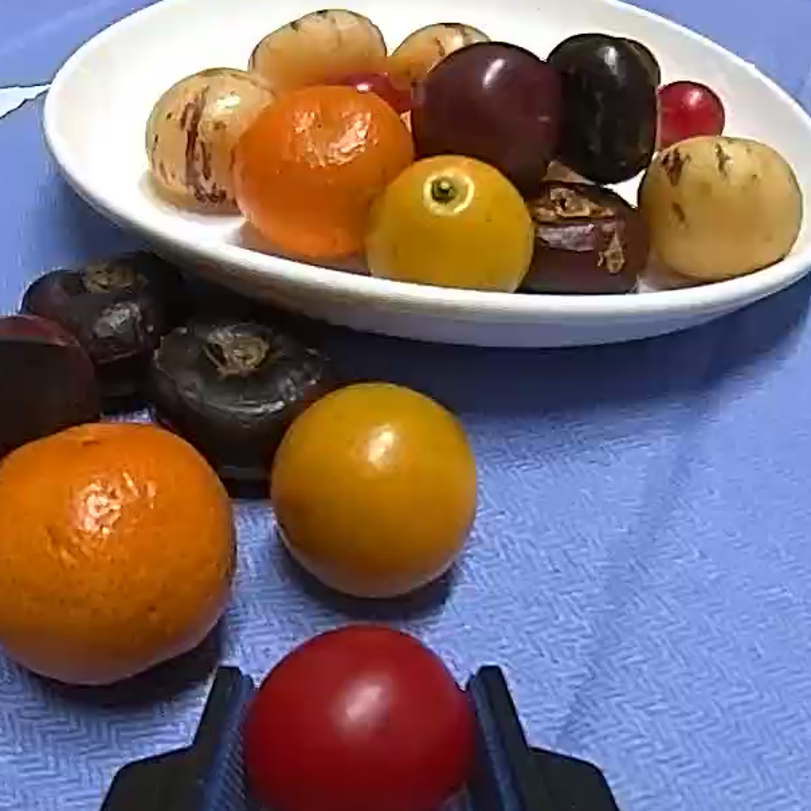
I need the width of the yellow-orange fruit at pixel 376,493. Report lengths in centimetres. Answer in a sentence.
The breadth of the yellow-orange fruit at pixel 376,493 is about 3.6 cm.
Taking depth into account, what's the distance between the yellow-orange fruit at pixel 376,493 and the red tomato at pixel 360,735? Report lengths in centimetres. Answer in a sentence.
The distance separating the yellow-orange fruit at pixel 376,493 and the red tomato at pixel 360,735 is roughly 4.6 cm.
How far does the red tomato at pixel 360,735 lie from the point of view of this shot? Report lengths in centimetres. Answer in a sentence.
From the lens, the red tomato at pixel 360,735 is about 10.0 cm away.
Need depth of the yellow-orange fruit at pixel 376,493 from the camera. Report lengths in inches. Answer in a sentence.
From the viewpoint of this photo, the yellow-orange fruit at pixel 376,493 is 5.3 in away.
